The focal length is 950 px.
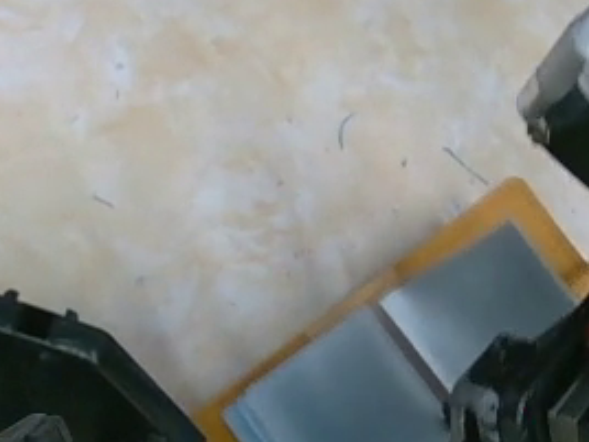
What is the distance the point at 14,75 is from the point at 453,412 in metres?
0.21

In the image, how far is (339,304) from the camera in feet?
1.13

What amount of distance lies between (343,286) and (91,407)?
12.9cm

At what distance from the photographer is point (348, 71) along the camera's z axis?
1.297 feet

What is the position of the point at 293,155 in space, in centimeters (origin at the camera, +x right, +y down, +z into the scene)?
(0.0, -2.4, 36.6)

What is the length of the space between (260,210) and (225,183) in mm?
16

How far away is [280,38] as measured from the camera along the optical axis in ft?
1.28

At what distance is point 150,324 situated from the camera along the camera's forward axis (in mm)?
313

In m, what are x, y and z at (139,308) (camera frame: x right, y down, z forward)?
(-0.051, 0.029, 0.315)

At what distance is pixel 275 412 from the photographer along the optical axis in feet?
0.99

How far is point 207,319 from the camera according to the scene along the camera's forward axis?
1.055ft

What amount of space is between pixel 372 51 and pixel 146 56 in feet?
0.32

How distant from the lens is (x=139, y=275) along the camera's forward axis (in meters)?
0.32

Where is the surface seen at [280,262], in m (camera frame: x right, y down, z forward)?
(-0.005, 0.016, 0.342)

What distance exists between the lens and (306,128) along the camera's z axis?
374 mm

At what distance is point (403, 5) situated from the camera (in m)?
0.42
